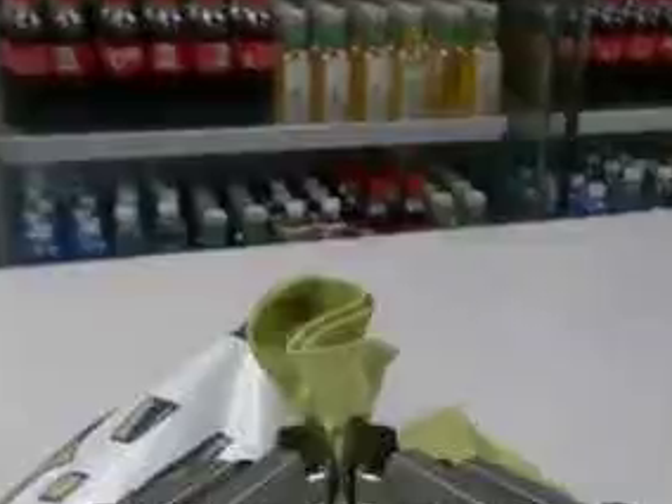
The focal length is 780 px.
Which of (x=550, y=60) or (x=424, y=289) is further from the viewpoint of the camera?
(x=550, y=60)

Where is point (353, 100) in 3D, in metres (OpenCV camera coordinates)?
(0.029, -0.268, 1.384)

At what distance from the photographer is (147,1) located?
1.237m

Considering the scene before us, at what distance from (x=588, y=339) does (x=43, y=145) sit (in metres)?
0.971

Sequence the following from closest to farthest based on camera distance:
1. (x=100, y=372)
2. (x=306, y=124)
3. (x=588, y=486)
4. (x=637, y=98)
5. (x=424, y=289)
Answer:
1. (x=588, y=486)
2. (x=100, y=372)
3. (x=424, y=289)
4. (x=306, y=124)
5. (x=637, y=98)

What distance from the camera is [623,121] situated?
1550mm

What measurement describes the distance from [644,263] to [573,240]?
0.204ft

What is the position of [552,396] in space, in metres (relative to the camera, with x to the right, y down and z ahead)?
(0.114, 0.076, 0.422)

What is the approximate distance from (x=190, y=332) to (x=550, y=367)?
212 mm

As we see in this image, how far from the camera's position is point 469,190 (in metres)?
1.554

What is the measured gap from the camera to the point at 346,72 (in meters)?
1.355

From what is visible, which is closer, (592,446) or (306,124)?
(592,446)

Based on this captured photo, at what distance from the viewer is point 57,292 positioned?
52.2cm

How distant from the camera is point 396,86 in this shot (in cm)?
139.6

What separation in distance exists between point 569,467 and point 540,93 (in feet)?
3.673

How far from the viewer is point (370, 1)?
1.462m

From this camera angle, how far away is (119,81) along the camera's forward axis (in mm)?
1250

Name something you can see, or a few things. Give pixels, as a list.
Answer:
- white label (152, 429)
